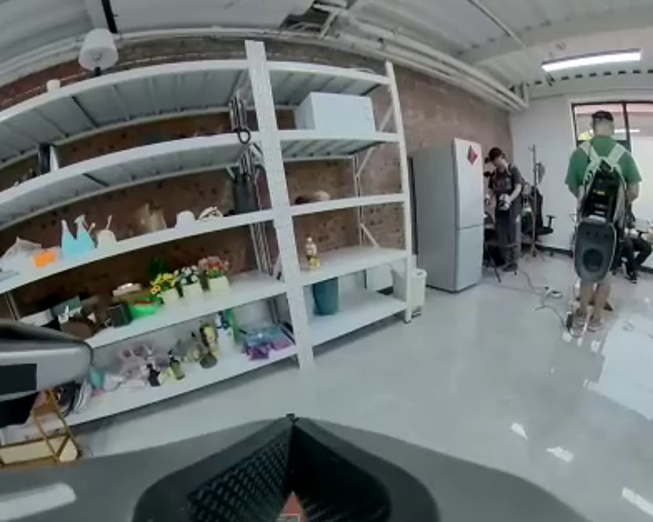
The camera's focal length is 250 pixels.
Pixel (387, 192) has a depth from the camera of 2.44 metres.
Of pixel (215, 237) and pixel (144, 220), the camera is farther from pixel (215, 237).
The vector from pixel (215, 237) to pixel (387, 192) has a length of 1.63 metres.
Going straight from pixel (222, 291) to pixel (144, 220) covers 0.59 metres.
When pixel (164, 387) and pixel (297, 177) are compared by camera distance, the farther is pixel (297, 177).
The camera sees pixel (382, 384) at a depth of 1.24 metres.
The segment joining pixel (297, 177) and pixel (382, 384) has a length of 1.58 metres.
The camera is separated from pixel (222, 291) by 1.34 metres.
